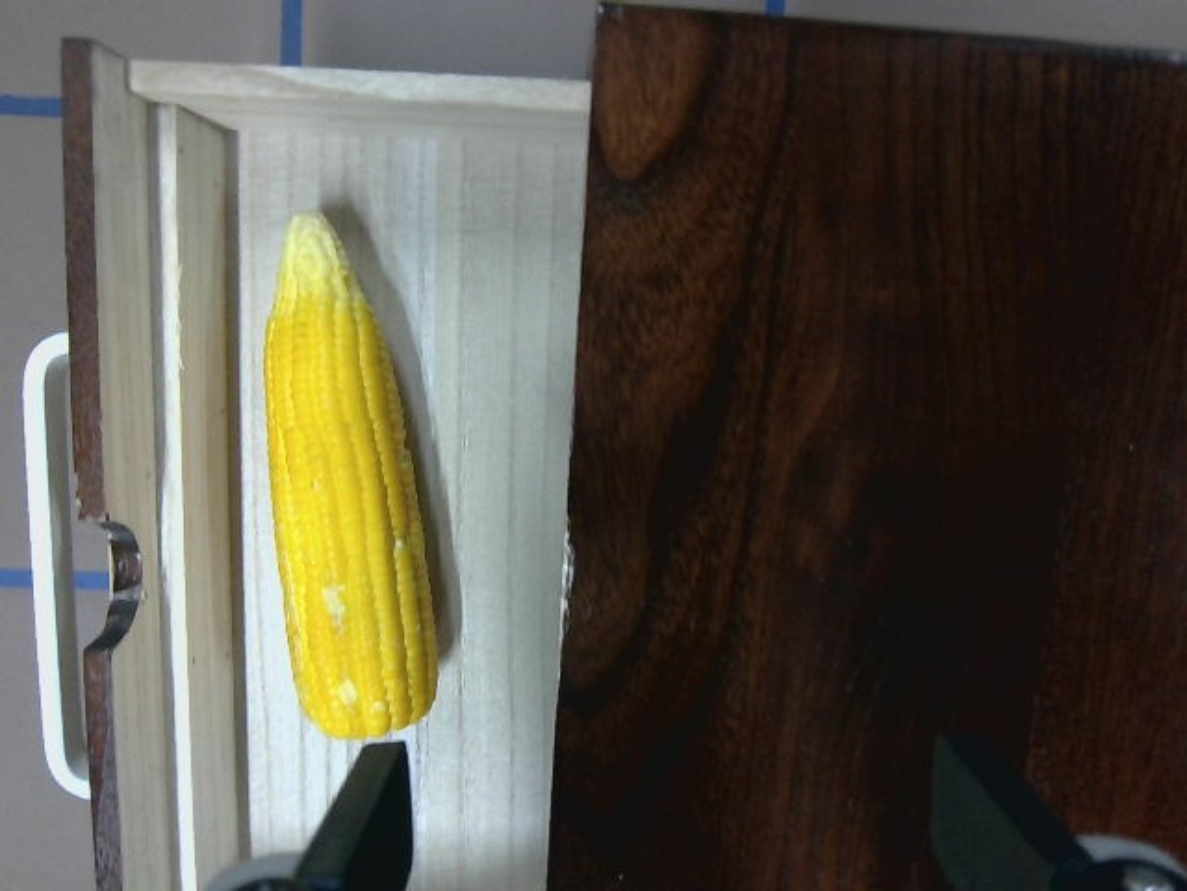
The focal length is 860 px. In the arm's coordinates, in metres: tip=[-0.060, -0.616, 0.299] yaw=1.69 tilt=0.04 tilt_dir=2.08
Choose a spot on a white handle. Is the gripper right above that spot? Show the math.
White handle: pixel (47, 370)
Where the gripper would land: (630, 614)
Gap right in the image ≈ -0.189 m
Gap up in the image ≈ 0.076 m
Image right, in the arm's axes = (cos(yaw), sin(yaw)) = (cos(1.69), sin(1.69)) = (-0.119, 0.993)
Image up, in the arm's axes = (-sin(yaw), cos(yaw)) = (-0.993, -0.119)
Move = gap right · image right + gap up · image up = -0.189 · (-0.119, 0.993) + 0.076 · (-0.993, -0.119) = (-0.053, -0.197) m
Goal = tip + move = (-0.060, -0.616) + (-0.053, -0.197) = (-0.113, -0.813) m
Length of the move = √((-0.053)² + (-0.197)²) = 0.204 m
Lined up (within 0.02 m)? 0.204 ≥ 0.02, so no
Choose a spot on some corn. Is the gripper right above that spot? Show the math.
Corn: pixel (340, 463)
Where the gripper would land: (630, 614)
Gap right in the image ≈ -0.093 m
Gap up in the image ≈ 0.042 m
Image right, in the arm's axes = (cos(yaw), sin(yaw)) = (cos(1.69), sin(1.69)) = (-0.119, 0.993)
Image up, in the arm's axes = (-sin(yaw), cos(yaw)) = (-0.993, -0.119)
Move = gap right · image right + gap up · image up = -0.093 · (-0.119, 0.993) + 0.042 · (-0.993, -0.119) = (-0.031, -0.097) m
Goal = tip + move = (-0.060, -0.616) + (-0.031, -0.097) = (-0.091, -0.713) m
Length of the move = √((-0.031)² + (-0.097)²) = 0.102 m
Lined up (within 0.02 m)? 0.102 ≥ 0.02, so no
